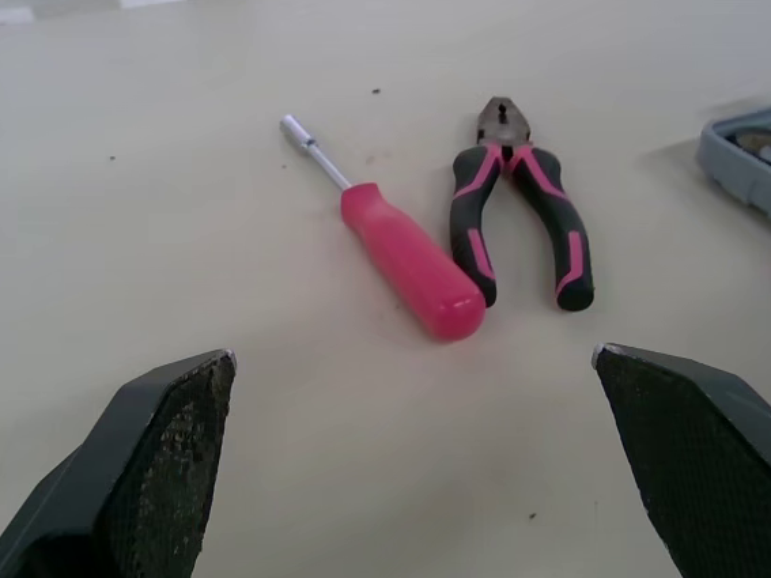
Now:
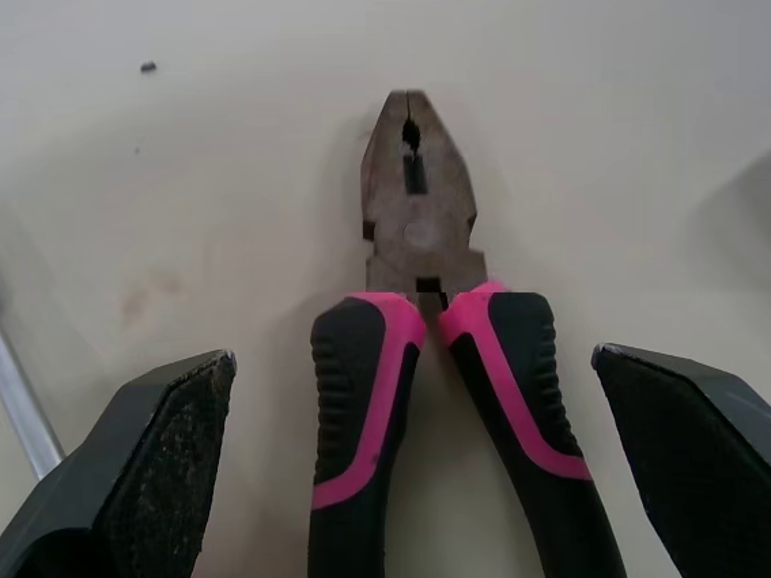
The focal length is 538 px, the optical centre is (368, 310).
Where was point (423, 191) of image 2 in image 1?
[506, 123]
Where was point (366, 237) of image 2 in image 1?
[477, 136]
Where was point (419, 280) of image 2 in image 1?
[502, 145]
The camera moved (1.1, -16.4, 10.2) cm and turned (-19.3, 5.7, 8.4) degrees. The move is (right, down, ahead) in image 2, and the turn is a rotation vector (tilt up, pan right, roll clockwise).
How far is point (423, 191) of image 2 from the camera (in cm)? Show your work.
Match in image 1: (506, 123)
Lens distortion: small
Corrected for the turn = (506, 123) rotated by (19.3, -5.7, -8.4) degrees = (424, -129)
Shift in y = -129 - 191 = -320 px
Pixels from centre = -129 - 310 = -439 px
Depth = (focal length · move down - pixels from centre · move ahead) / shift = (538 · (-16.4) - (-439) · 10.2) / (-320) = (-8823.2 - (-4477.8)) / (-320) = -4345.4 / (-320) = 13.6 cm
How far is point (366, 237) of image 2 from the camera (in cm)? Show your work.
Match in image 1: (477, 136)
Lens distortion: small
Corrected for the turn = (477, 136) rotated by (19.3, -5.7, -8.4) degrees = (392, -107)
Shift in y = -107 - 237 = -344 px
Pixels from centre = -107 - 310 = -417 px
Depth = (focal length · move down - pixels from centre · move ahead) / shift = (538 · (-16.4) - (-417) · 10.2) / (-344) = (-8823.2 - (-4253.4)) / (-344) = -4569.8 / (-344) = 13.3 cm
